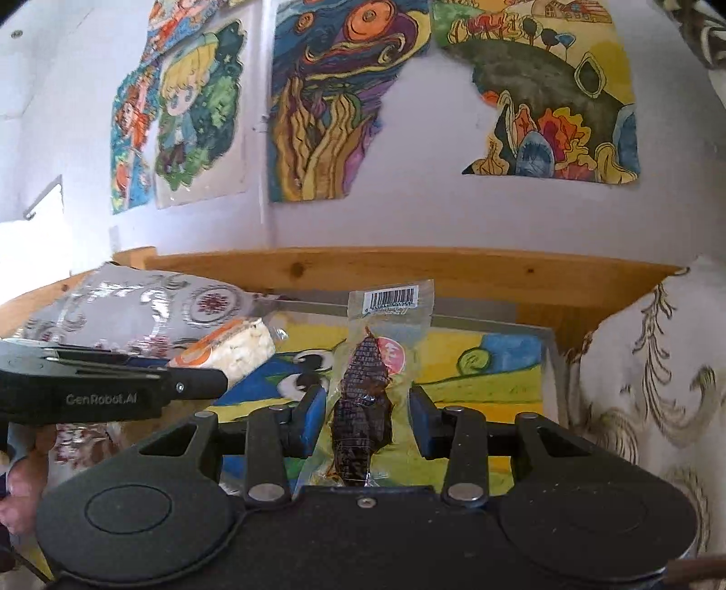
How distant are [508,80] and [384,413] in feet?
1.37

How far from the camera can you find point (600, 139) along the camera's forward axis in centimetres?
30.6

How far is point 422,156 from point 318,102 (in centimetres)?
17.7

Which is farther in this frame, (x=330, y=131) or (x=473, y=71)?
(x=330, y=131)

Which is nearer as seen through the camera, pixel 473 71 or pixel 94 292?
pixel 473 71

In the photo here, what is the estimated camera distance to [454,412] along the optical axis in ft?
0.32

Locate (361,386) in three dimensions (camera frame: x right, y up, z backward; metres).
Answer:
(-0.002, -0.031, -0.143)

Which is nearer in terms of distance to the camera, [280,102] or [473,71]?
[473,71]

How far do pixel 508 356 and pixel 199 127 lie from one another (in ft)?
2.04

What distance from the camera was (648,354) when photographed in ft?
0.64

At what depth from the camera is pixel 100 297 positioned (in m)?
0.37

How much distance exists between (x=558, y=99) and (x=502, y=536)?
1.490 ft

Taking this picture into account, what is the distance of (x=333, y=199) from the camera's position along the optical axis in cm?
46.1

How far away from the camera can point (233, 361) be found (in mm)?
203

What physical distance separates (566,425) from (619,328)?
10.3 centimetres

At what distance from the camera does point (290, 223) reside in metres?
0.50

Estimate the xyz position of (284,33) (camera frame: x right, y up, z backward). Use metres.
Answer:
(-0.133, 0.450, -0.396)

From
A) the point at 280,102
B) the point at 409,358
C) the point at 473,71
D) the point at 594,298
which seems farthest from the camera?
the point at 280,102

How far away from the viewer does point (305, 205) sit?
47.9 cm

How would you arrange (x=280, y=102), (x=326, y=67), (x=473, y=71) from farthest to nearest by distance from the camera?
(x=280, y=102) > (x=326, y=67) > (x=473, y=71)

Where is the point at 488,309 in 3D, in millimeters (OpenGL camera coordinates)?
(135, 4, -362)

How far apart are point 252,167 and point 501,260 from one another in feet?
1.31

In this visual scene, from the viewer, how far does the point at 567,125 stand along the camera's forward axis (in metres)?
0.32
